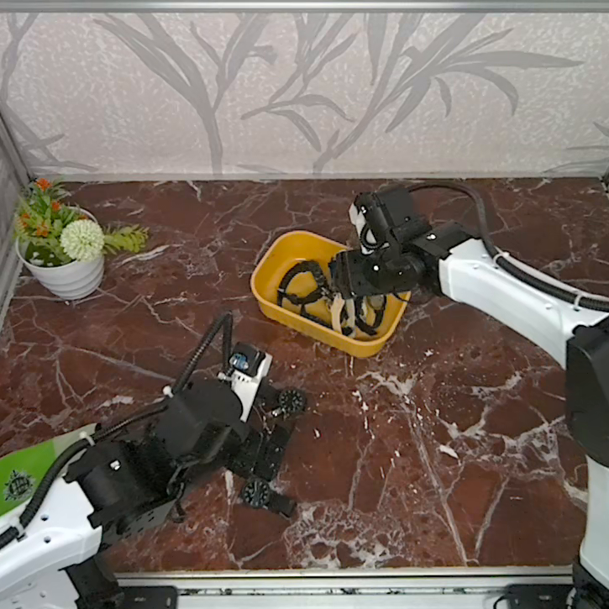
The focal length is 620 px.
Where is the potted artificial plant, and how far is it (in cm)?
(60, 245), 94.1 cm
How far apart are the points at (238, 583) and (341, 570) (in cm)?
13.2
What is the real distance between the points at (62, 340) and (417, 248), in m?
0.624
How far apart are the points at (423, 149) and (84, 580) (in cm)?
92.3
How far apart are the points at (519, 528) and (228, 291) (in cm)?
56.2
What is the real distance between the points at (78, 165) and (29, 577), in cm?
87.7
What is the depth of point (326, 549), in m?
0.809
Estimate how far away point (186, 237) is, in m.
1.144
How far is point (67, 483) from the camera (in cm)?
54.6
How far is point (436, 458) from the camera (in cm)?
88.4
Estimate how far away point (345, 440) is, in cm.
90.0
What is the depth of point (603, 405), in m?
0.506
